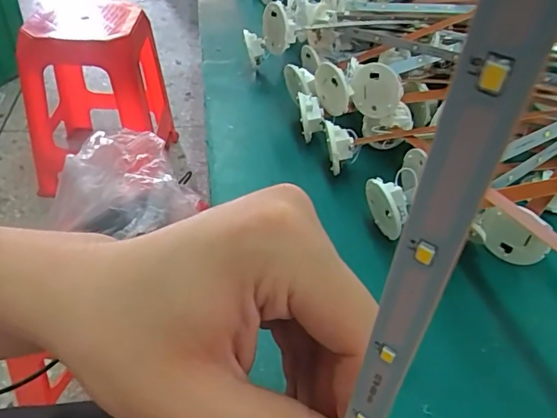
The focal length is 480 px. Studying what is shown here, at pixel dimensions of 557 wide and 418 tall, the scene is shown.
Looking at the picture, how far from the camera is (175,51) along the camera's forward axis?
2.293 meters

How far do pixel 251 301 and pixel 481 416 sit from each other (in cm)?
15.4

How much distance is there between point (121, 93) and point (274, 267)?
49.22 inches

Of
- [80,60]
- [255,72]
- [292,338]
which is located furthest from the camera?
[80,60]

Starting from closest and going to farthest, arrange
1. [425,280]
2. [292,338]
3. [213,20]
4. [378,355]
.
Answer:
1. [425,280]
2. [378,355]
3. [292,338]
4. [213,20]

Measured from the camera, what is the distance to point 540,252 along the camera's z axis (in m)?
0.277

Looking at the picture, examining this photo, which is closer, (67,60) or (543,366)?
(543,366)

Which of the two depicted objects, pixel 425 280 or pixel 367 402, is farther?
pixel 367 402

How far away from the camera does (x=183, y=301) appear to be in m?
0.128

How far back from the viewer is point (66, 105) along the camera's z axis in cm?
169.8

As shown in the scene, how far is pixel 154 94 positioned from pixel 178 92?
47.2 centimetres

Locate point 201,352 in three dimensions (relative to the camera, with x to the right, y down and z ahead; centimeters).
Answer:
(-2.1, 3.9, 13.2)

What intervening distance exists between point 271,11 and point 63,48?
102.7 cm

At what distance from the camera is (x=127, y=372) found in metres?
0.132

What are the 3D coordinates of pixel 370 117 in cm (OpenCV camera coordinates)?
(6.9, -6.8, 35.7)

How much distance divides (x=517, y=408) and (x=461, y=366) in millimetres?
29

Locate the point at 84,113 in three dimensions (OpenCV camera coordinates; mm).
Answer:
(-681, -334, 1694)

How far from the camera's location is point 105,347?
133mm

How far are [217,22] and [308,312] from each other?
564 millimetres

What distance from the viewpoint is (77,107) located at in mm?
1683

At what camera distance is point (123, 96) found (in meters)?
1.278

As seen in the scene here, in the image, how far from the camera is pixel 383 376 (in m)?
0.112

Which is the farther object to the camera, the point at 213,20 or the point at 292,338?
the point at 213,20
